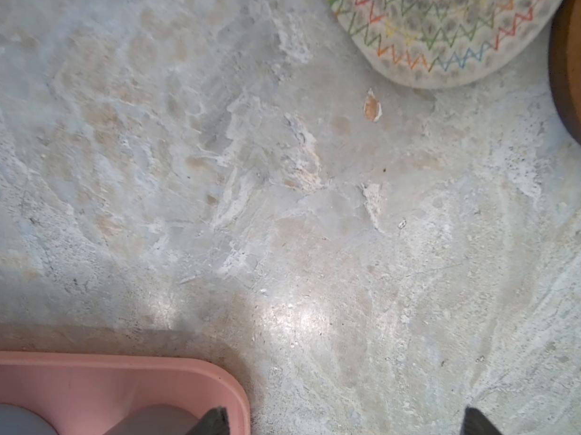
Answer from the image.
The range from the camera to the spot at (224, 225) is 16.6 cm.
From the camera's viewpoint, the farther of the spot at (196, 44) and the spot at (100, 377) is the spot at (100, 377).
The depth at the spot at (534, 221) is 14.7 cm.
The segment joining the spot at (563, 102) and the spot at (224, 225) has a length of 16.6 cm.
The distance from the spot at (196, 44) to the spot at (184, 217) is 7.2 cm.
From the lens, the spot at (563, 102) is about 12.9 cm away.
